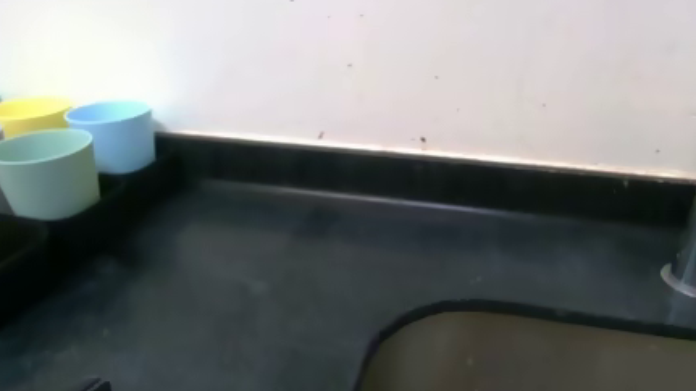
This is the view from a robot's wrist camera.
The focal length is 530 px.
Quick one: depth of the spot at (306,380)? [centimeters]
30.3

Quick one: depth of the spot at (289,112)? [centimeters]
52.7

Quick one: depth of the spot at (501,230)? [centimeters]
45.3

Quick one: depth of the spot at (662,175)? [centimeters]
44.5

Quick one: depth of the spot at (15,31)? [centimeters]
58.0

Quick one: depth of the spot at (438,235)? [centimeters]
45.0

